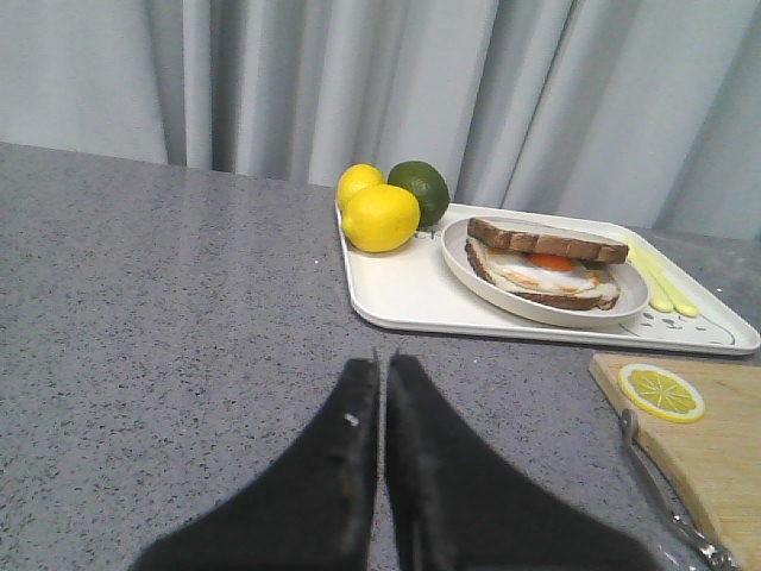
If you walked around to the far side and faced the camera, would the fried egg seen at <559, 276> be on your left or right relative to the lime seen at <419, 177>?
Left
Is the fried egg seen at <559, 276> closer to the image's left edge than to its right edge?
No
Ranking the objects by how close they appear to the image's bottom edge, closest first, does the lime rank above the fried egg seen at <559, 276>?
No
